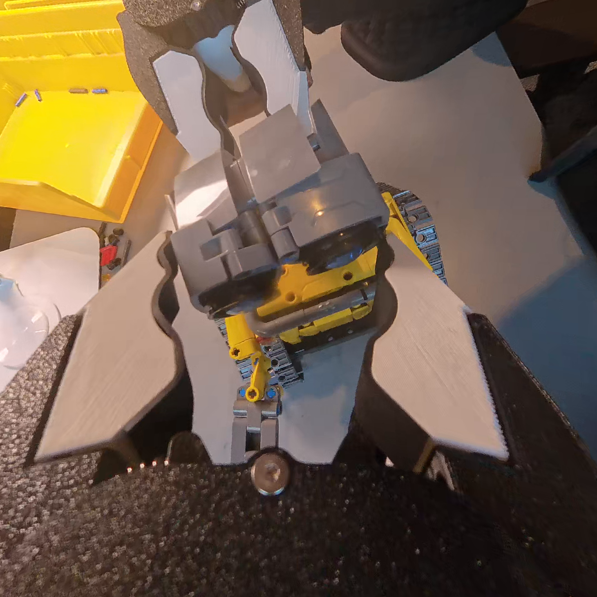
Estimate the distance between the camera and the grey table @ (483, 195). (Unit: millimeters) 286 millimeters.
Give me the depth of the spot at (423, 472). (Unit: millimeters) 70 millimeters.
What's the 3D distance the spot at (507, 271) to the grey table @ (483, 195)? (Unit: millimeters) 69 millimeters.
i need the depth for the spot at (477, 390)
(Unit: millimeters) 74 millimeters.
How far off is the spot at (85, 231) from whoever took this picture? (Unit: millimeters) 355 millimeters.
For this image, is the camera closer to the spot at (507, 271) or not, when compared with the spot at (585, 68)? Yes.
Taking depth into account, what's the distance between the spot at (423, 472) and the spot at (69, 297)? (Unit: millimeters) 381 millimeters.
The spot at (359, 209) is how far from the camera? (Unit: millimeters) 106 millimeters.
